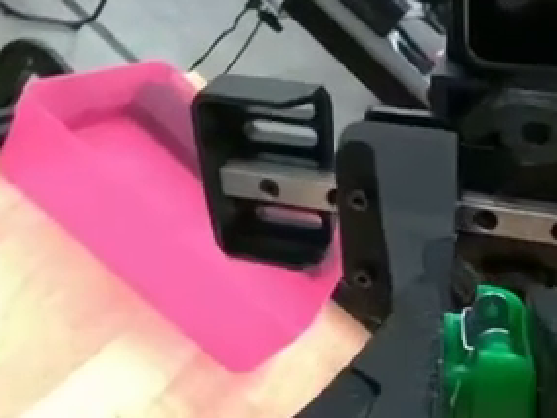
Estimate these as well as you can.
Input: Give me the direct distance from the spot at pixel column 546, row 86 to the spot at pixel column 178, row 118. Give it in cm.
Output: roughly 49.9 cm
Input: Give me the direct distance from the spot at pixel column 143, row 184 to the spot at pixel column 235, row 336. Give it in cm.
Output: roughly 17.5 cm
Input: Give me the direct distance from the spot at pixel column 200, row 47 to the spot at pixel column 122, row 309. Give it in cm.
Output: roughly 268.1 cm
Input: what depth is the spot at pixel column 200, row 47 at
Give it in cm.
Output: roughly 301.1 cm
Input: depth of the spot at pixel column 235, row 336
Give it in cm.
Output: roughly 46.8 cm
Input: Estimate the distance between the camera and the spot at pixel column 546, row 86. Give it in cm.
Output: roughly 15.5 cm
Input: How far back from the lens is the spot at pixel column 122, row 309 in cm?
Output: roughly 46.4 cm
